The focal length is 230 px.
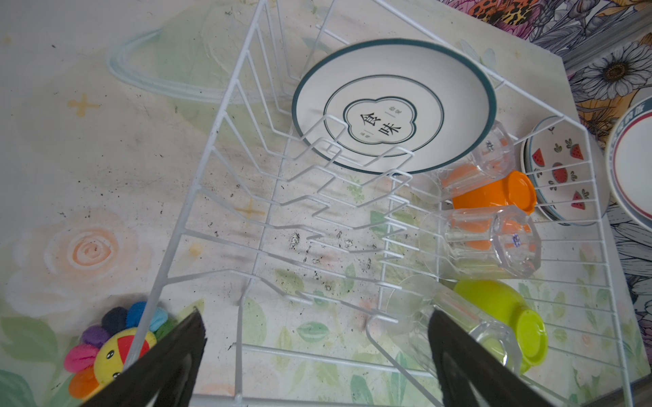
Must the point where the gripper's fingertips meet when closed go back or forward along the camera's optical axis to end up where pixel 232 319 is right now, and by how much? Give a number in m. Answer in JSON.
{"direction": "forward", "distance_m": 0.135}

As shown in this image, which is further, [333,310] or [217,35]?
[217,35]

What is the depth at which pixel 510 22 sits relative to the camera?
0.55m

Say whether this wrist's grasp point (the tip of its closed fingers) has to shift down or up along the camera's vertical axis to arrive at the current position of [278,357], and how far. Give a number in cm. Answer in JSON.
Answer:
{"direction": "down", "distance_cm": 10.6}

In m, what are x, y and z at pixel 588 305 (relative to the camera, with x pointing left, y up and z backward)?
(-0.507, -0.191, -0.428)

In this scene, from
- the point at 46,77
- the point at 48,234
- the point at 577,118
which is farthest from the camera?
the point at 577,118

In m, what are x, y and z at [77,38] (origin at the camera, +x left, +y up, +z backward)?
(0.247, 0.152, -0.234)

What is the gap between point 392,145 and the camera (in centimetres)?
26.0

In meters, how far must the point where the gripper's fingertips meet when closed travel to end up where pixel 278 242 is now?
0.17

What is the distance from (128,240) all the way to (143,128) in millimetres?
107

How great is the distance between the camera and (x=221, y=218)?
245mm

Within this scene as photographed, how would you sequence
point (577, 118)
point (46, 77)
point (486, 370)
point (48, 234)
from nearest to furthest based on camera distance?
point (486, 370) < point (48, 234) < point (46, 77) < point (577, 118)

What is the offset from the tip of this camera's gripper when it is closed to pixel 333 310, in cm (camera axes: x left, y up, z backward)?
(-2.0, -7.3, -17.1)

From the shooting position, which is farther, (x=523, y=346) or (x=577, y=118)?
(x=577, y=118)

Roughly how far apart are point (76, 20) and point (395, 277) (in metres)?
0.45

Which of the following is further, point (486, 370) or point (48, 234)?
point (48, 234)

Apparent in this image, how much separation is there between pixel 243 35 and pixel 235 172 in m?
0.18

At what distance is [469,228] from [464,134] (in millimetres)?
95

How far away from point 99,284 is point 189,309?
0.254 ft

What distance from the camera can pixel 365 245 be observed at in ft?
0.97

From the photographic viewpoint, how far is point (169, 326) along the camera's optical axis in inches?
8.06

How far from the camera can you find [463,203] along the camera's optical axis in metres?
0.31

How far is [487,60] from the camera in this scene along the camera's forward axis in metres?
0.49

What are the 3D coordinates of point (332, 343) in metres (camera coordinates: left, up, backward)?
(-0.017, -0.155, -0.257)

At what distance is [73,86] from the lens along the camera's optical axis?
0.22 metres

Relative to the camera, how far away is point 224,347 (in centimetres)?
22.2

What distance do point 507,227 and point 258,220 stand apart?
0.26 metres
